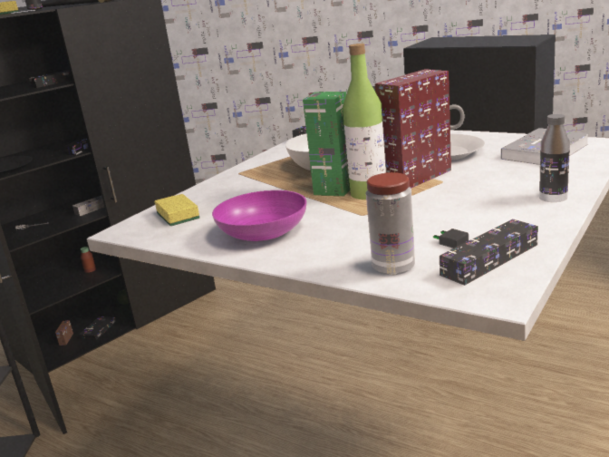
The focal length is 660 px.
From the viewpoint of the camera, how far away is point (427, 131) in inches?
53.07

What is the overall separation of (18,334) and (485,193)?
1.983m

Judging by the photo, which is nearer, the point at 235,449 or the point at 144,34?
the point at 235,449

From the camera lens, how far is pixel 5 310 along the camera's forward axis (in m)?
2.568

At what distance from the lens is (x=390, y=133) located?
4.333 ft

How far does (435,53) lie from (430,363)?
1340 millimetres

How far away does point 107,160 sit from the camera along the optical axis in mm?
2587

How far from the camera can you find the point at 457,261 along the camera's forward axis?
3.124 feet

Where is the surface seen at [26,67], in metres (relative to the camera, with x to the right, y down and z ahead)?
(-1.085, -0.629, 2.626)

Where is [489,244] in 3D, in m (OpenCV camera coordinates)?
(0.284, 0.024, 0.992)

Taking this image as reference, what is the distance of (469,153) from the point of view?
4.927 ft

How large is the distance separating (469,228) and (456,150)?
462 millimetres

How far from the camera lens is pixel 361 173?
1.306 m

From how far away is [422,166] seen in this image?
53.70 inches

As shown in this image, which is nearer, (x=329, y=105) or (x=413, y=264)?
(x=413, y=264)

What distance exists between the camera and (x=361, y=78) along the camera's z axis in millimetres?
1252

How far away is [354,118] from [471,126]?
68.43 inches

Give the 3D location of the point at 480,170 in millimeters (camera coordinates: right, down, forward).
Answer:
(386, -128, 1418)

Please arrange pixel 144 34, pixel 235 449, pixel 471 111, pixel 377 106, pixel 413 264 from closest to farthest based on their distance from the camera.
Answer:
1. pixel 413 264
2. pixel 377 106
3. pixel 235 449
4. pixel 144 34
5. pixel 471 111

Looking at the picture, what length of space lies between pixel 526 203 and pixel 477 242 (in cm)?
26.8

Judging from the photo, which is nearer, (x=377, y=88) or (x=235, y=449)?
(x=377, y=88)

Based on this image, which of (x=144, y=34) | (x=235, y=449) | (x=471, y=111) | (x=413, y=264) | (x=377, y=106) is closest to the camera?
(x=413, y=264)

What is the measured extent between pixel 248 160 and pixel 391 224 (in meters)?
0.776
